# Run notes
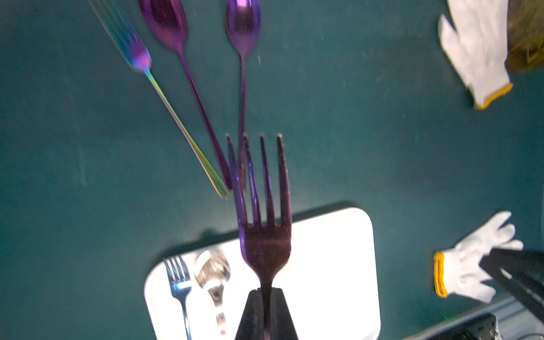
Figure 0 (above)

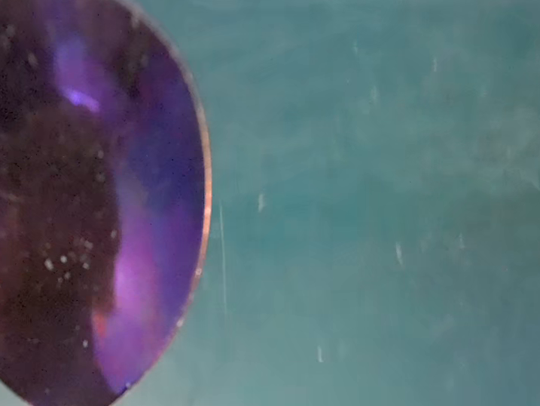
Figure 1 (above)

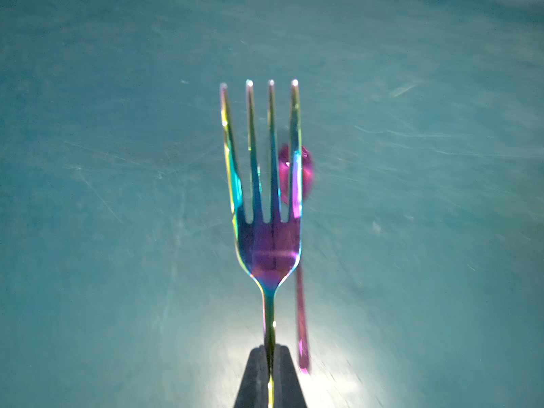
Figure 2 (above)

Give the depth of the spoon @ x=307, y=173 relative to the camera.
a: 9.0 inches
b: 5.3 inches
a
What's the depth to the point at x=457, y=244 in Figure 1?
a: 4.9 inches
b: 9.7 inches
b
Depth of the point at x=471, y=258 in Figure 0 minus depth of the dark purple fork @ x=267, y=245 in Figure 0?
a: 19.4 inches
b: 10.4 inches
b
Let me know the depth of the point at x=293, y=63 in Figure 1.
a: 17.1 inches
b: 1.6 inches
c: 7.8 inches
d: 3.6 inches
c
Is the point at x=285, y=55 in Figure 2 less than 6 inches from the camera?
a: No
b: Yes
a
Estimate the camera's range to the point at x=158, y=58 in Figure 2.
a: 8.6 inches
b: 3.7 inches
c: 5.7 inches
a
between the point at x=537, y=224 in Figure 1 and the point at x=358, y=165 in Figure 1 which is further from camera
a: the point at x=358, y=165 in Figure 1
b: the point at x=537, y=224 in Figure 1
b
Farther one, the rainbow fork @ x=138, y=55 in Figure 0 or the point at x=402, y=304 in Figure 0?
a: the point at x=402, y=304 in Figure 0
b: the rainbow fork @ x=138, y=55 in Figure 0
a
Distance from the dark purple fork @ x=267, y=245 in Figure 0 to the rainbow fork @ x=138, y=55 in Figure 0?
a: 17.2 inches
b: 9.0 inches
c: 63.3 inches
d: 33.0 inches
b
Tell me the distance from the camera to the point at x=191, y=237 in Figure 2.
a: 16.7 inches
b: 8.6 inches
b
